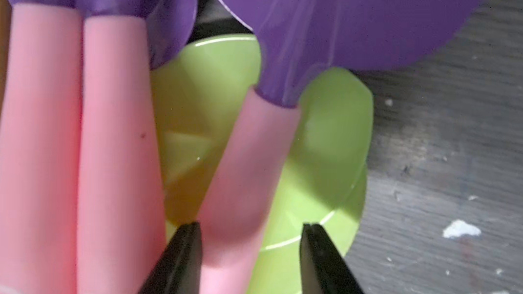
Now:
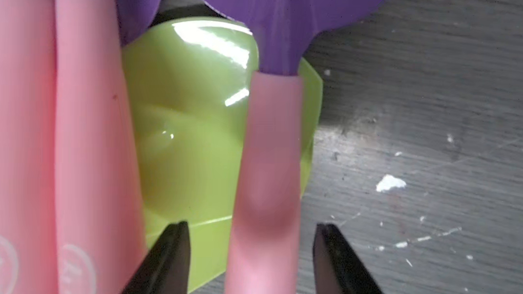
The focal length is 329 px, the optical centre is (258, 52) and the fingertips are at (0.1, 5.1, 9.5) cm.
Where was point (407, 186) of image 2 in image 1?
[483, 235]
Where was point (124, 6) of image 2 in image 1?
[155, 27]
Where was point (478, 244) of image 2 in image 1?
out of view
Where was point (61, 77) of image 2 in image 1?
[86, 111]
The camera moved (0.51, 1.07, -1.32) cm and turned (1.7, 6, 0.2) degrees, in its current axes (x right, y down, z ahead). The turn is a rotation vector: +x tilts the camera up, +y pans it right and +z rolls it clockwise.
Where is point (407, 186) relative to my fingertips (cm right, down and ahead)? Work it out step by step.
Same point in image 1: (483, 235)
Lens distortion: small
With the camera's turn undone = (483, 235) rotated by (-1.7, -6, -0.2) degrees = (439, 235)
Disparity in y = 235 - 186 = 49 px
Pixels from centre = 235 - 52 = 183 px
Depth = (focal length * move down - pixels from centre * move ahead) / disparity = (329 * 1.07 - 183 * (-1.32)) / 49 = (352.03 - (-241.56)) / 49 = 593.59 / 49 = 12.1 cm
Right of the camera ~ 5.5 cm
Down from the camera ~ 4.6 cm
From the fingertips = (right, down, depth) - fingertips = (5.5, 4.6, 12.1) - (0.1, 5.1, 9.5) = (5.4, -0.5, 2.6) cm
Between the fingers? no
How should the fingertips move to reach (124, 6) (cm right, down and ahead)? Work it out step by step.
Same point in image 1: (155, 27)
Lens distortion: small
With the camera's turn undone = (155, 27) rotated by (-1.7, -6, -0.2) degrees = (116, 36)
Disparity in y = 36 - 6 = 30 px
Pixels from centre = 36 - 52 = -16 px
Depth = (focal length * move down - pixels from centre * move ahead) / disparity = (329 * 1.07 - (-16) * (-1.32)) / 30 = (352.03 - 21.12) / 30 = 330.91 / 30 = 11.0 cm
Right of the camera = (x - centre x) * depth / focal length = (124 - 258) * 11.0 / 329 = -4.5 cm
Down from the camera = (y - centre y) * depth / focal length = (6 - 52) * 11.0 / 329 = -1.5 cm
From the fingertips = (right, down, depth) - fingertips = (-4.5, -1.5, 11.0) - (0.1, 5.1, 9.5) = (-4.6, -6.6, 1.5) cm
Between the fingers? no
